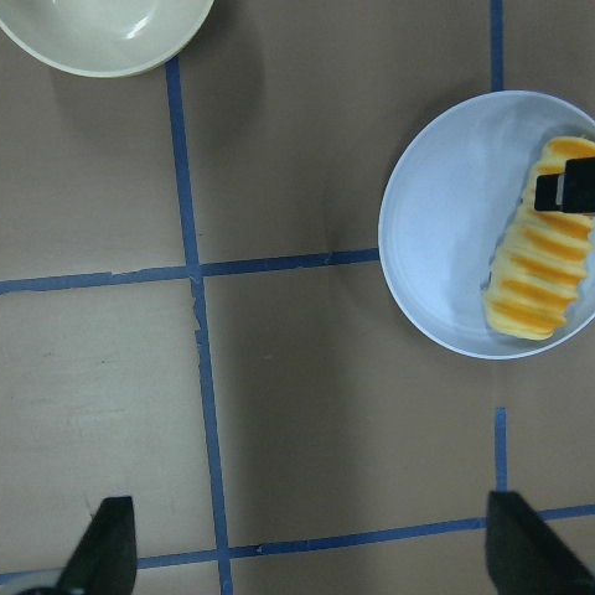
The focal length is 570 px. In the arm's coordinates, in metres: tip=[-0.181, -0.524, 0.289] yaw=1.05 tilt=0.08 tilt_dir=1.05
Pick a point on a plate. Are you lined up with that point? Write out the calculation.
Plate: pixel (446, 236)
Going straight down, the gripper lands at: (252, 331)
Gap right in the image ≈ 0.154 m
Gap up in the image ≈ 0.071 m
Image right, in the arm's axes = (cos(yaw), sin(yaw)) = (cos(1.05), sin(1.05)) = (0.498, 0.867)
Image up, in the arm's axes = (-sin(yaw), cos(yaw)) = (-0.867, 0.498)
Move = gap right × image right + gap up × image up = 0.154 × (0.498, 0.867) + 0.071 × (-0.867, 0.498) = (0.015, 0.169) m
New position = tip + move = (-0.181, -0.524) + (0.015, 0.169) = (-0.166, -0.355) m
Length of the move = √(0.015² + 0.169²) = 0.170 m
Lined up (within 0.02 m)? 0.170 ≥ 0.02, so no
